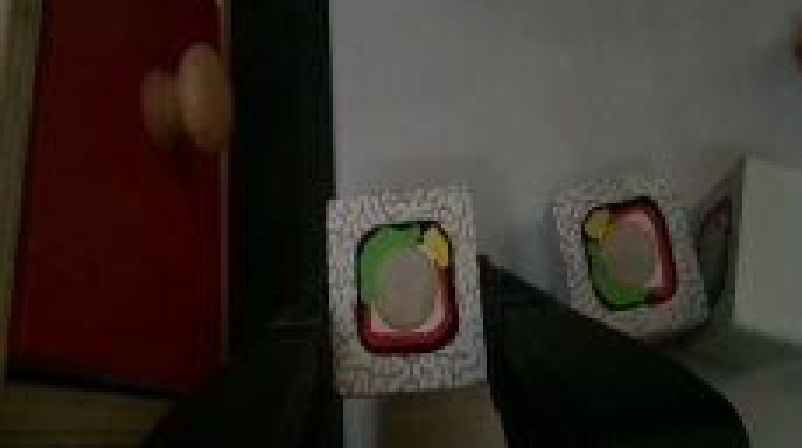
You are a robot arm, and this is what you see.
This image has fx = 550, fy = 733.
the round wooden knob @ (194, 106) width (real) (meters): 0.023
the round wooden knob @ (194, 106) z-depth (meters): 0.143
